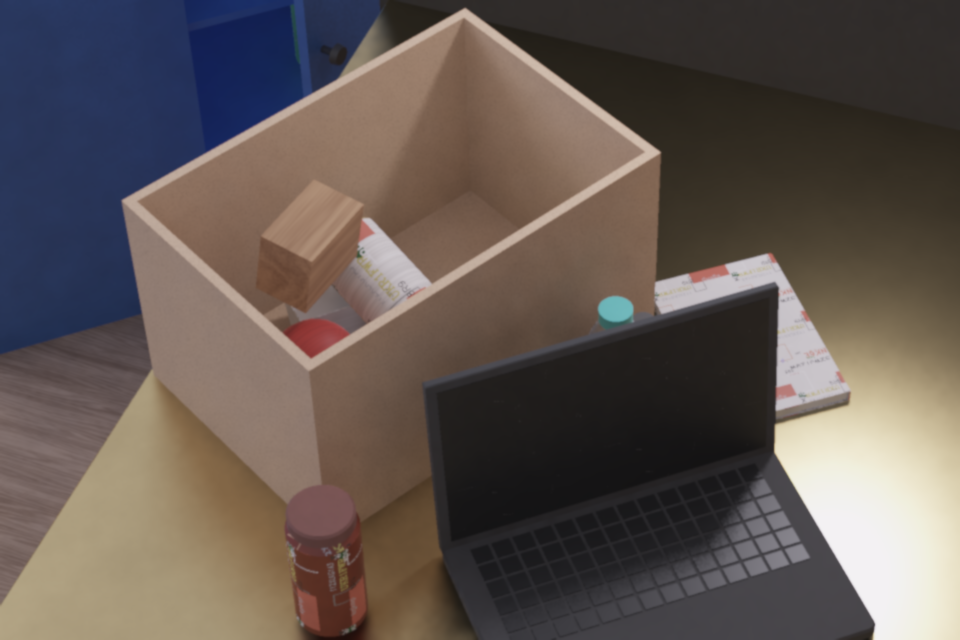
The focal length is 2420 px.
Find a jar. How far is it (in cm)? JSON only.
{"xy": [326, 560], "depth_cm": 191.6}
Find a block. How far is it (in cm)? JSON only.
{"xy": [309, 246], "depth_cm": 203.4}
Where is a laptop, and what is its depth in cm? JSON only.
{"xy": [634, 488], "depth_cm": 207.6}
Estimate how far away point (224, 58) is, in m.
3.467
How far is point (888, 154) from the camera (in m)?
2.381
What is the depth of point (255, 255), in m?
2.190
